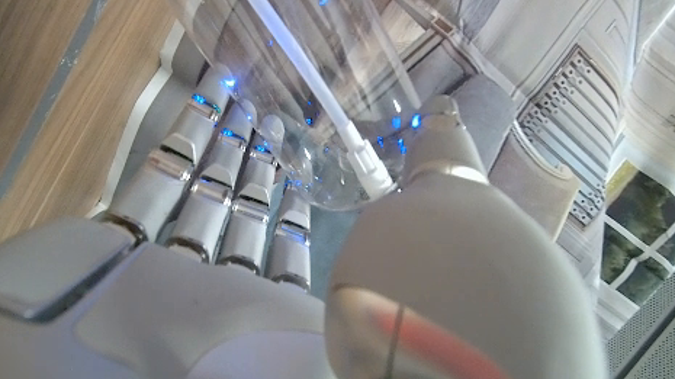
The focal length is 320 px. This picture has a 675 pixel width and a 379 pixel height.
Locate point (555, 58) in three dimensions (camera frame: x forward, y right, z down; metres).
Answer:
(0.425, 0.248, -0.142)

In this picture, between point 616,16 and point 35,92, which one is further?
point 616,16

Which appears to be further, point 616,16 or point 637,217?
point 637,217

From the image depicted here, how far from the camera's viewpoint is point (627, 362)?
1237mm

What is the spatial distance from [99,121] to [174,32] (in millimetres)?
134

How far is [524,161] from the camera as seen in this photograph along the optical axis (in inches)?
18.09

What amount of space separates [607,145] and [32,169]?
0.655m

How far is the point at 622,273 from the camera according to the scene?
0.650 meters

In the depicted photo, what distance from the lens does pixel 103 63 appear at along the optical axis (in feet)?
0.870

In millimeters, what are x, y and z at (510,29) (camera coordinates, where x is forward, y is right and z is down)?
(403, 190, -168)

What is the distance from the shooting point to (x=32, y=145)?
0.749ft

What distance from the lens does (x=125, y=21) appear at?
263 mm

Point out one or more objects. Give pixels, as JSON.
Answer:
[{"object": "clear bottle", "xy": [260, 19]}]

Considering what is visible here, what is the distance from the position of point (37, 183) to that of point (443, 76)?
17.48 inches

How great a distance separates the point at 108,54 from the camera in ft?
0.865

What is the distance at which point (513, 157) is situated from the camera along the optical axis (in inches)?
17.88

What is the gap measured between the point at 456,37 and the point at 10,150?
439mm

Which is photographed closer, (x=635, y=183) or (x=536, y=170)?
(x=536, y=170)
